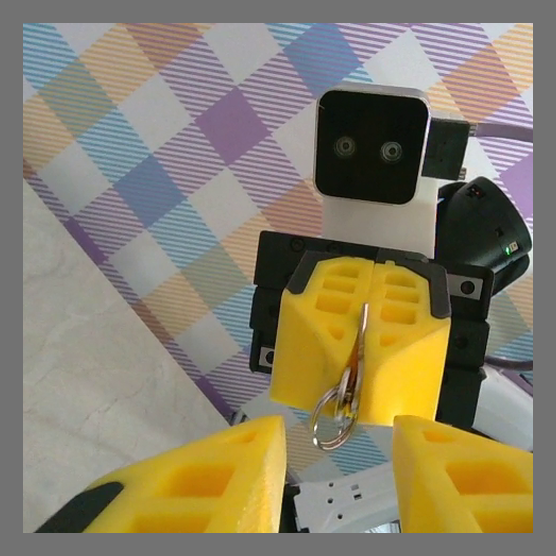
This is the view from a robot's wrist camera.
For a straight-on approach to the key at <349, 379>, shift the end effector 0.3 cm to the right and 0.7 cm up.
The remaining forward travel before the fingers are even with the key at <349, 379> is 1.1 cm.
